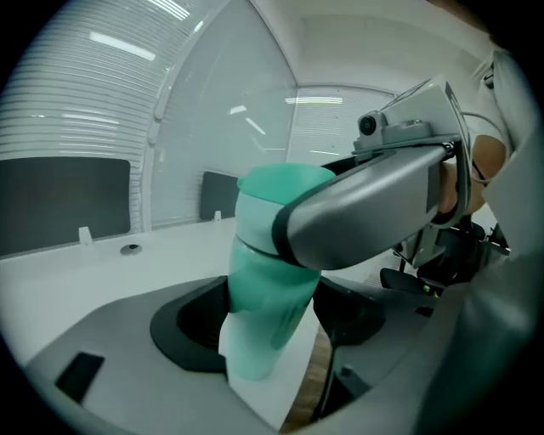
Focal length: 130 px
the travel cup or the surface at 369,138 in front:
travel cup
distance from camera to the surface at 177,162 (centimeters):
44.7
